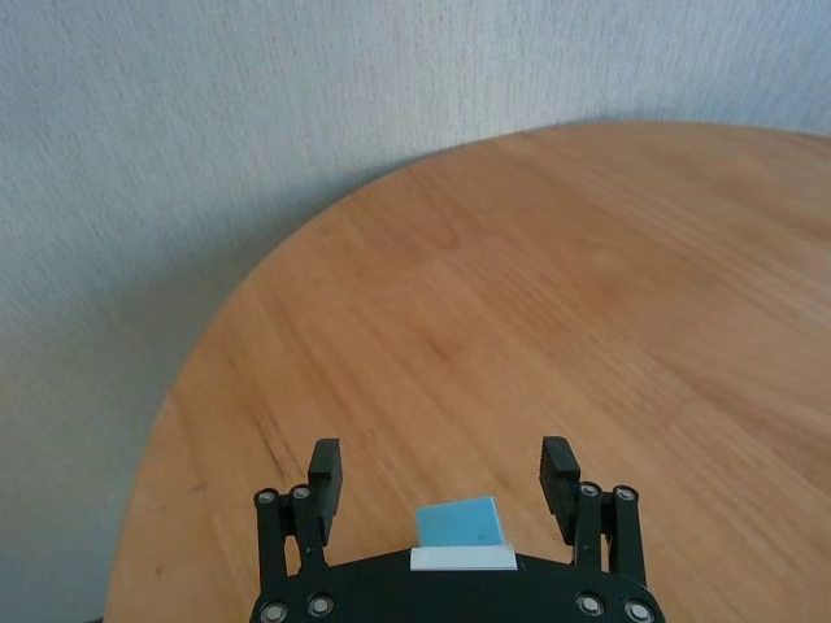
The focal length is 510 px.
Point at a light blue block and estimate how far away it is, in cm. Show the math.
Position in the image: (465, 522)
Opposite edges: (418, 525), (499, 520)
Size in pixels = sqrt((499 - 418)^2 + (525 - 520)^2) = 81 px
Physical size ≈ 3.0 cm
Distance from the camera = focal length * physical size / size in pixels = 510 * 3.0 / 81 = 18.9 cm
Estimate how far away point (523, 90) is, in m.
0.423
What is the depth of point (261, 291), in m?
0.329
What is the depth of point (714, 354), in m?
0.267
